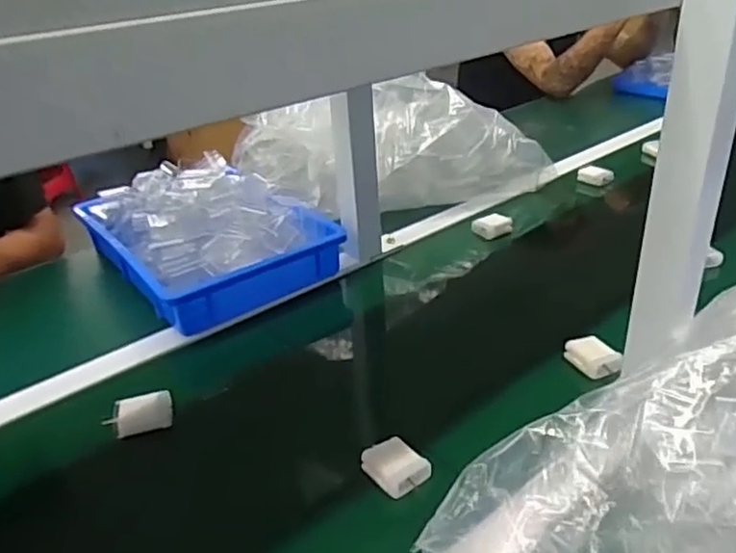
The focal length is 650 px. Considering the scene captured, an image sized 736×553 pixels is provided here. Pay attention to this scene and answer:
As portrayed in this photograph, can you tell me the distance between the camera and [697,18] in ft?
1.42

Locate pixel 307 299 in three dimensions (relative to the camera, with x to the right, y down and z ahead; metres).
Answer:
(-0.079, 0.030, 0.870)

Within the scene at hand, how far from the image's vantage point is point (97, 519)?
0.72 metres

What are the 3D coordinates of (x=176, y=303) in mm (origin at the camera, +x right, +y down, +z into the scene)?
(-209, 30, 735)

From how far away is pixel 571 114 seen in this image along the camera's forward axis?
165.1cm

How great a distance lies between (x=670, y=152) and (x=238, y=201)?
600 millimetres

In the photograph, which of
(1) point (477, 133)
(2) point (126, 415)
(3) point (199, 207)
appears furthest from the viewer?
(1) point (477, 133)

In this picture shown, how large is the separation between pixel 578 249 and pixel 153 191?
126.5 cm

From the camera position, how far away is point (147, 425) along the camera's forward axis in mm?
640

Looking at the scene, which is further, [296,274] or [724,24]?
[296,274]

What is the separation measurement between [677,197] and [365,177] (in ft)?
1.43

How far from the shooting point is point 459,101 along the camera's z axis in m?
1.02

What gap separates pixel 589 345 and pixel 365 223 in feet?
1.11

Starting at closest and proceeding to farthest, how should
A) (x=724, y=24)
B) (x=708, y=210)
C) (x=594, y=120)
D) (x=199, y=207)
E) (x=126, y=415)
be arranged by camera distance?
(x=724, y=24)
(x=708, y=210)
(x=126, y=415)
(x=199, y=207)
(x=594, y=120)

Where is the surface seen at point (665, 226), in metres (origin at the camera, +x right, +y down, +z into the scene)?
(0.235, -0.039, 0.504)

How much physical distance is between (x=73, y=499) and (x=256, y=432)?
0.22 m

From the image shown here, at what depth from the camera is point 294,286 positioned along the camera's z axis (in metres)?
0.83

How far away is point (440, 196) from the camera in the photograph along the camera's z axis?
102.9cm

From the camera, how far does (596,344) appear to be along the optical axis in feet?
2.23

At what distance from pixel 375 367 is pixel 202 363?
0.922 ft

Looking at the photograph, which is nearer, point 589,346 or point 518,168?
point 589,346

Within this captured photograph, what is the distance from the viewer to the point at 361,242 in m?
0.88
